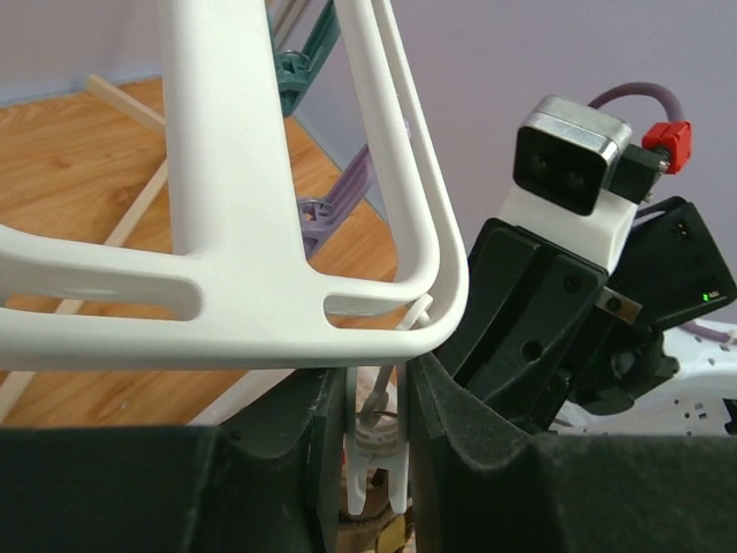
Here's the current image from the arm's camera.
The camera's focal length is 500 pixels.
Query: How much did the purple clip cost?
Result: I can't tell what the purple clip cost from a photo.
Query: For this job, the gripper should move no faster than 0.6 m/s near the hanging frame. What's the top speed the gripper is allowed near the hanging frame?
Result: 0.6 m/s
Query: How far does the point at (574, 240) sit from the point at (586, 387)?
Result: 5.2in
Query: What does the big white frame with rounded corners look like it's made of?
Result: It looks like it's made of smooth, hard plastic.
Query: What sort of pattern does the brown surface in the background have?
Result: A wood grain pattern
